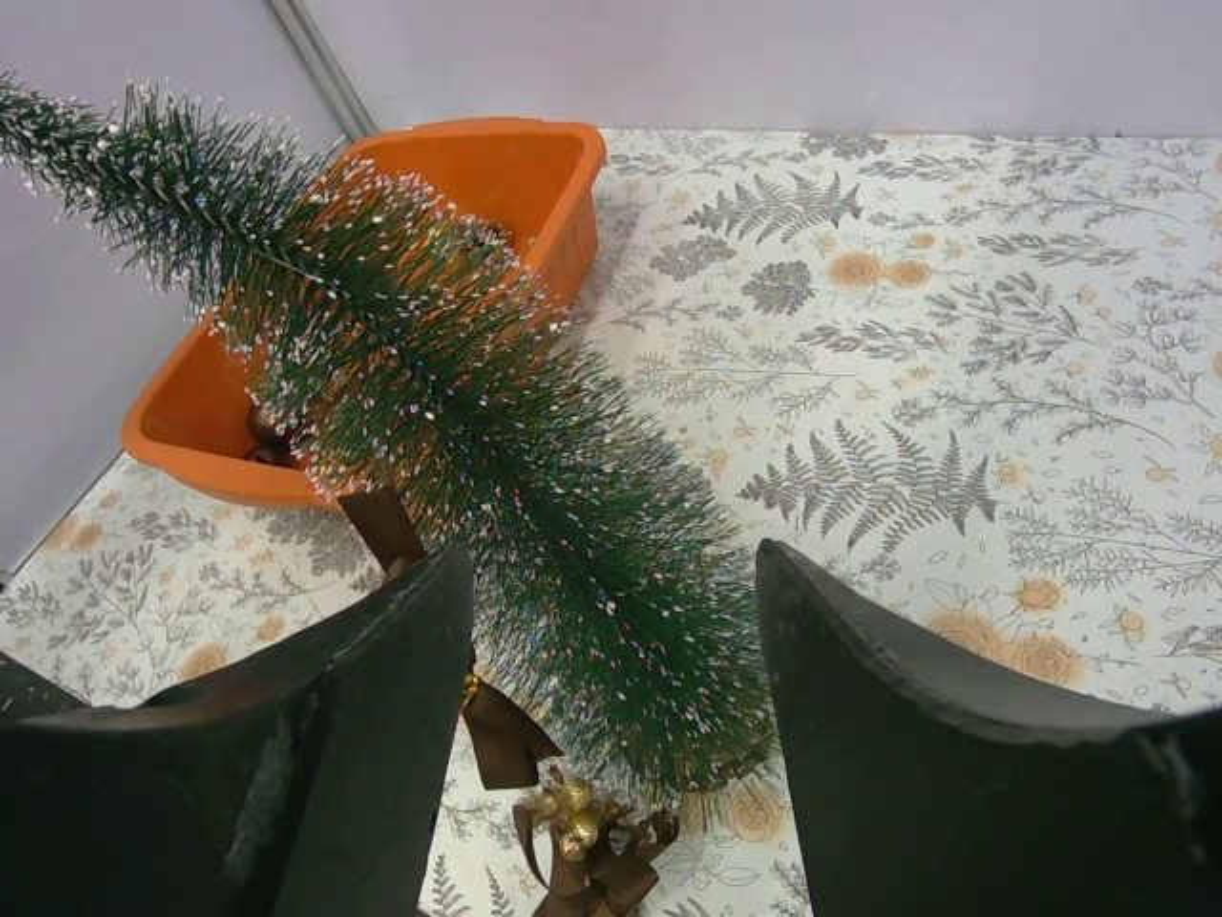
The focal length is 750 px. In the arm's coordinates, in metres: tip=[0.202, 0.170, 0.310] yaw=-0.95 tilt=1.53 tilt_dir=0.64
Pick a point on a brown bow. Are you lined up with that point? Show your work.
Brown bow: pixel (510, 744)
Where the gripper would land, going straight down: (786, 849)
Gap right in the image ≈ -0.069 m
Gap up in the image ≈ 0.003 m
Image right, in the arm's axes = (cos(yaw), sin(yaw)) = (cos(-0.95), sin(-0.95)) = (0.582, -0.813)
Image up, in the arm's axes = (-sin(yaw), cos(yaw)) = (0.813, 0.582)
Move = gap right × image right + gap up × image up = -0.069 × (0.582, -0.813) + 0.003 × (0.813, 0.582) = (-0.038, 0.058) m
Target = tip + move = (0.202, 0.170) + (-0.038, 0.058) = (0.164, 0.228) m
Length of the move = √((-0.038)² + 0.058²) = 0.069 m
Lined up (within 0.02 m)? 0.069 ≥ 0.02, so no
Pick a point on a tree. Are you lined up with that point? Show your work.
Tree: pixel (384, 306)
Where the gripper would land, going straight down: (786, 849)
Gap right in the image ≈ -0.062 m
Gap up in the image ≈ 0.085 m
Image right, in the arm's axes = (cos(yaw), sin(yaw)) = (cos(-0.95), sin(-0.95)) = (0.582, -0.813)
Image up, in the arm's axes = (-sin(yaw), cos(yaw)) = (0.813, 0.582)
Move = gap right × image right + gap up × image up = -0.062 × (0.582, -0.813) + 0.085 × (0.813, 0.582) = (0.033, 0.100) m
Target = tip + move = (0.202, 0.170) + (0.033, 0.100) = (0.235, 0.270) m
Length of the move = √(0.033² + 0.100²) = 0.105 m
Lined up (within 0.02 m)? 0.105 ≥ 0.02, so no
